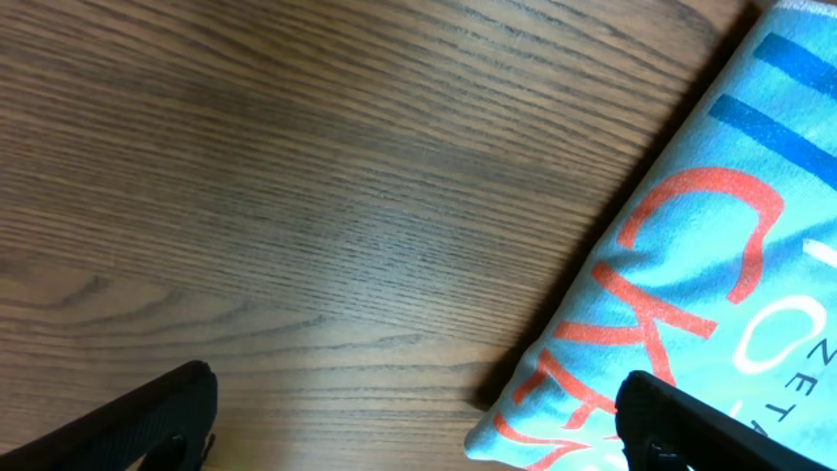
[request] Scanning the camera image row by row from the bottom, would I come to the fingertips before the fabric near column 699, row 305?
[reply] yes
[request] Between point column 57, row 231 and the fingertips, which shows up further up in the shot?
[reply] point column 57, row 231
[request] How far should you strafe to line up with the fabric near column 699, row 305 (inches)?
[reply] 4.4 inches to the right
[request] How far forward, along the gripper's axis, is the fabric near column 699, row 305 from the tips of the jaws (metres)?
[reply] 0.068 metres
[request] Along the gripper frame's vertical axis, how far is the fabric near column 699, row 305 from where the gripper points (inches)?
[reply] 1.0 inches down
